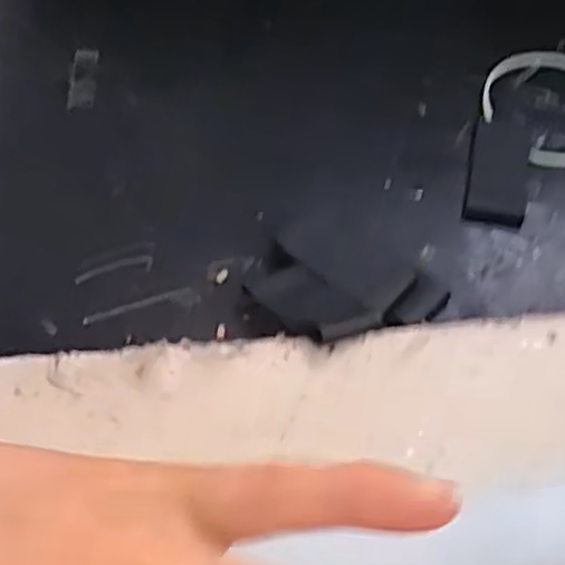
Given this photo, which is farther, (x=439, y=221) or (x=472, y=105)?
(x=472, y=105)

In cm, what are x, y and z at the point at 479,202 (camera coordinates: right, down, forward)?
(9.0, -3.6, 36.9)

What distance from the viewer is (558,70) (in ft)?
1.431

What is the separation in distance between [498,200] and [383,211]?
0.053 meters

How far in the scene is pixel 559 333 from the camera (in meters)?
0.299

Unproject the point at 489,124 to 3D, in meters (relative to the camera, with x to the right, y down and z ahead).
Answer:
(0.102, -0.077, 0.397)

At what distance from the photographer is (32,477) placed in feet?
0.545

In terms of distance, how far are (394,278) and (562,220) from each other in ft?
0.301

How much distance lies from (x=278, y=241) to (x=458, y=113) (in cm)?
12.6

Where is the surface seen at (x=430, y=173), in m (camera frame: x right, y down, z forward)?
(0.070, -0.051, 0.382)

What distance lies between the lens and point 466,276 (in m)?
0.342

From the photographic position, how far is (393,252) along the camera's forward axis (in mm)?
347

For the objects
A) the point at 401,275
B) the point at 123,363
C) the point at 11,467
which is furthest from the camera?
the point at 401,275

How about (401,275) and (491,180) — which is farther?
(491,180)

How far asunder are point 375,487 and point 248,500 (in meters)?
0.026

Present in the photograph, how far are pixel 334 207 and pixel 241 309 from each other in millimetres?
69

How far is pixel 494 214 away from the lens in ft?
1.204

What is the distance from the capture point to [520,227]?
36.4 cm

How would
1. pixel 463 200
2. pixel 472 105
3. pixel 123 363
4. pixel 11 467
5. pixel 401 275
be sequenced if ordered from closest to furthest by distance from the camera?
pixel 11 467, pixel 123 363, pixel 401 275, pixel 463 200, pixel 472 105

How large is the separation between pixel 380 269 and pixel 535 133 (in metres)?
0.122

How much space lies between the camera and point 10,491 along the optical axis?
162 millimetres

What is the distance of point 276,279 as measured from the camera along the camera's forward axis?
0.337m

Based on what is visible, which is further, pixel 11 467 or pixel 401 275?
pixel 401 275
